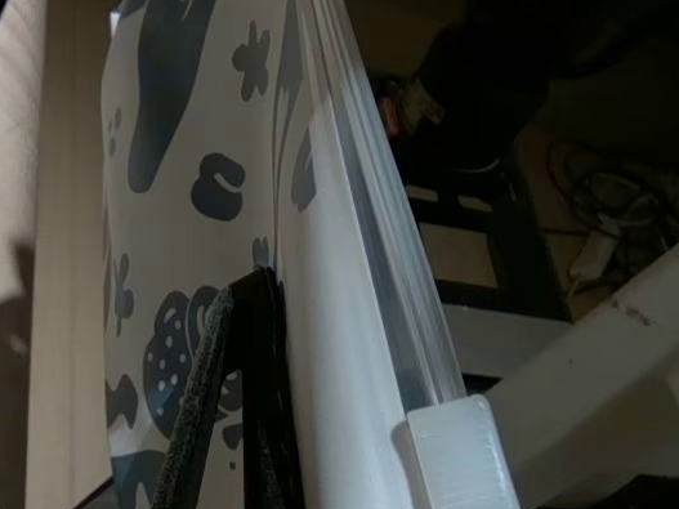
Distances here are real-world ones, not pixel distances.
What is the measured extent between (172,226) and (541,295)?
18.88 inches

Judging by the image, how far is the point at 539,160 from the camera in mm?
1809

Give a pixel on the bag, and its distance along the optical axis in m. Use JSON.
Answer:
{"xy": [206, 110], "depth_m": 0.151}

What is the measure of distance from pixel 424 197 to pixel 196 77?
464mm

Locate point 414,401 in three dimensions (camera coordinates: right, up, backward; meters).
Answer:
(0.006, -0.013, -0.074)

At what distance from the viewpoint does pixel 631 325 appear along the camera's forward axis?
34.2cm

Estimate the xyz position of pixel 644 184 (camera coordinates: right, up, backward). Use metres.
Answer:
(0.594, 0.134, -1.796)

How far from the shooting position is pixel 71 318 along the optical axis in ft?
3.548

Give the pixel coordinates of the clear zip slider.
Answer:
(463, 473)

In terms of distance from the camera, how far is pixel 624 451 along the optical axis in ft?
1.216

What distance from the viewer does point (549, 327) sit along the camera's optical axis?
0.580m

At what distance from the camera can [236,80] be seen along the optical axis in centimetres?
14.1

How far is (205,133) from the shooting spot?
15.1 centimetres

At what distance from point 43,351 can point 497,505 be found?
3.431 ft

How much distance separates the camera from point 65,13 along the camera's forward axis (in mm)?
1387

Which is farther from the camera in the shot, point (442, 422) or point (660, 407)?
point (660, 407)

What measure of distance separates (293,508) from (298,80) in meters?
0.053

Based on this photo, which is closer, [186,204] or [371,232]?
[371,232]
